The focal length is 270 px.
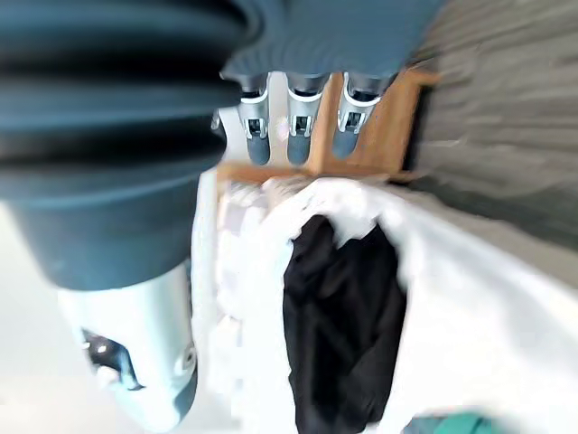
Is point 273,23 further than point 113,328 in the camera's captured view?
No

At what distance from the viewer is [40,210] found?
0.064 m

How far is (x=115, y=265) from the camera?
79 millimetres

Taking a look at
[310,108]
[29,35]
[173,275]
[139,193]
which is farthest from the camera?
[310,108]

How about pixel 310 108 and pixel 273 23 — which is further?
pixel 310 108

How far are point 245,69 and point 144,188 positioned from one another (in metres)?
0.038

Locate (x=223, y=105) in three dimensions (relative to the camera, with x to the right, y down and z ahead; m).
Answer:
(-0.013, -0.027, 0.061)

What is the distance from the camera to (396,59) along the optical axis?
7.0cm

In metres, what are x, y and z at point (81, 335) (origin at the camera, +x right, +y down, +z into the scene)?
(-0.074, 0.040, 0.100)

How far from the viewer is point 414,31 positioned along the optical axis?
0.063 metres

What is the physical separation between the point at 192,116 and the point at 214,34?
1.8 cm

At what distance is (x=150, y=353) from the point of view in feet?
0.348

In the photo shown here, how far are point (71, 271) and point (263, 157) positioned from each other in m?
0.120

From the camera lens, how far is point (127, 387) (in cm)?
11.4

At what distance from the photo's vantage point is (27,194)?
2.02 inches

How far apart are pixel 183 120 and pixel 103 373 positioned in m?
0.107

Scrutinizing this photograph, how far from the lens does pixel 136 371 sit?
0.361 feet
